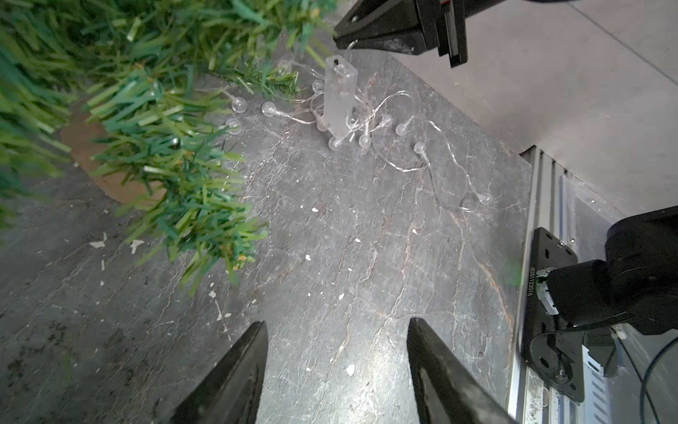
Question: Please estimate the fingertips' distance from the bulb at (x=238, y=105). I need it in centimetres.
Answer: Straight-line range from the fingertips to the bulb at (x=238, y=105): 28.5 cm.

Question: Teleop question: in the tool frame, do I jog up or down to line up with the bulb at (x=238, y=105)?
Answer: For pointing at the bulb at (x=238, y=105), the required vertical shift in the gripper's frame is up.

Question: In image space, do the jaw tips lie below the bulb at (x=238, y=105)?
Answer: Yes.

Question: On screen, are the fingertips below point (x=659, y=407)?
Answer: No.

